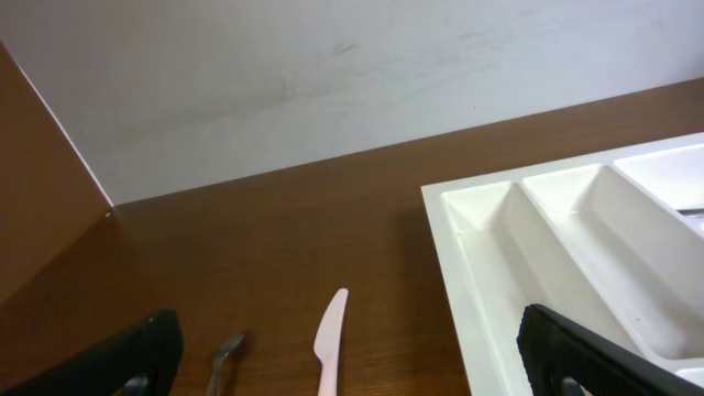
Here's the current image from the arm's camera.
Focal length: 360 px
Is the gripper to the left or right of the thin metal utensil near (228, 345) in the image?
Answer:
right
Is the pale plastic knife near (326, 347) farther right than the robot hand? True or false?
Answer:
false
